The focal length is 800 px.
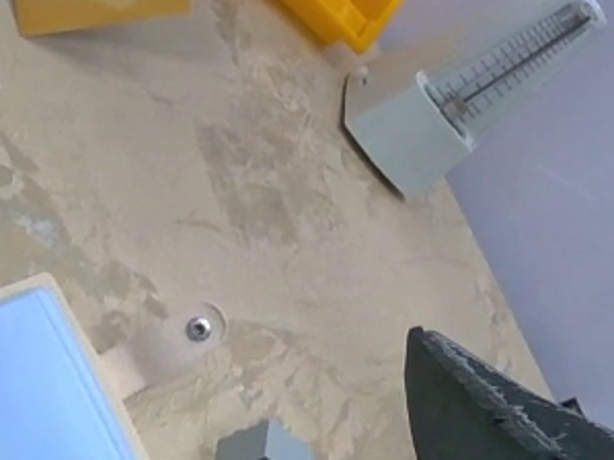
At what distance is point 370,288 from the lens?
564 mm

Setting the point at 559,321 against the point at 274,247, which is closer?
the point at 274,247

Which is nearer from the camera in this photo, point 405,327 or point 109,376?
point 109,376

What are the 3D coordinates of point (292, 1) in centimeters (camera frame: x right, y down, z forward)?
(-1.3, -18.5, 64.4)

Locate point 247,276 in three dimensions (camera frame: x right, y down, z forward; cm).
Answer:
(-3.4, 2.6, 44.6)

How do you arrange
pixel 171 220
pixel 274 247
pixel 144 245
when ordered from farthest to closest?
pixel 274 247 → pixel 171 220 → pixel 144 245

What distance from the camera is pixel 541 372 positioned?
2.595 feet

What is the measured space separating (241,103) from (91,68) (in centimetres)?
13.5

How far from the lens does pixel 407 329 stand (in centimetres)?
58.2

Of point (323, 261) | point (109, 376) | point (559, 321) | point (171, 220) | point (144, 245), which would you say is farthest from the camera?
point (559, 321)

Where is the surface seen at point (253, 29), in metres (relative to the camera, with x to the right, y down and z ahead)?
(-0.041, -0.150, 0.596)

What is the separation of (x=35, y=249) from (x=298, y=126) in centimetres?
29.1

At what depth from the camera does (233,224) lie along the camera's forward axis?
45.7 cm

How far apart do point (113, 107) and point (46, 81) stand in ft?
0.144

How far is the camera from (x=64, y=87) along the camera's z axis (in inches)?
15.25

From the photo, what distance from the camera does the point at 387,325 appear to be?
55.9 centimetres

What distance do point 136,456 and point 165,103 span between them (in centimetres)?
21.5

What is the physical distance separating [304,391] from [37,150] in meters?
0.195

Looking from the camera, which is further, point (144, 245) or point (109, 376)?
point (144, 245)

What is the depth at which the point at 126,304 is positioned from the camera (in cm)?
35.7

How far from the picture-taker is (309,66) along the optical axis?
64.7 centimetres

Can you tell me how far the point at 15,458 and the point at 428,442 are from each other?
186 mm

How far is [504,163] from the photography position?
0.788 metres
